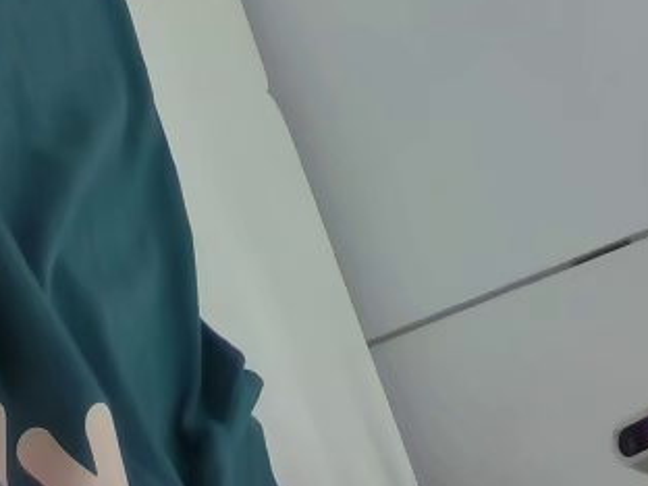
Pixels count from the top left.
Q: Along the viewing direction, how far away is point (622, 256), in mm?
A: 908 millimeters.
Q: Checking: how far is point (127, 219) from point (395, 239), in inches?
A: 18 inches.
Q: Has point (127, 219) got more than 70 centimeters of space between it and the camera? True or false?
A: False.
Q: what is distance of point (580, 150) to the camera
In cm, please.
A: 93 centimeters.
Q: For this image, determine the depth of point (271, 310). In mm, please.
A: 692 millimeters.
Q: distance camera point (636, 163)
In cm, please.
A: 91 centimeters.
